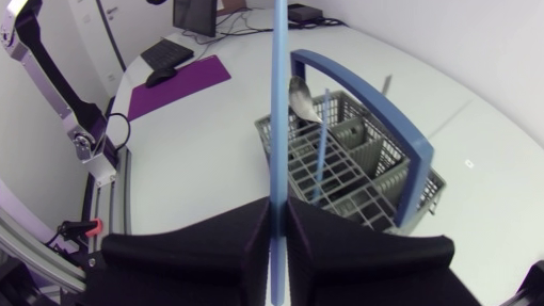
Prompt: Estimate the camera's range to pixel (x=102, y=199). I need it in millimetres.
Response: Approximately 383 millimetres.

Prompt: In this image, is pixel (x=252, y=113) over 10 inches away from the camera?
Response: Yes.

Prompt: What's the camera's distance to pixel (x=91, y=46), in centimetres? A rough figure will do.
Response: Approximately 199 centimetres.

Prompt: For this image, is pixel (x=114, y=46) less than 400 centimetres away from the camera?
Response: Yes.

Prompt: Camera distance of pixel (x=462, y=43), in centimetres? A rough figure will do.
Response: Approximately 47 centimetres.

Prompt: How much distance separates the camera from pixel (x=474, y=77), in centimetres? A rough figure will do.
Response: Approximately 48 centimetres.

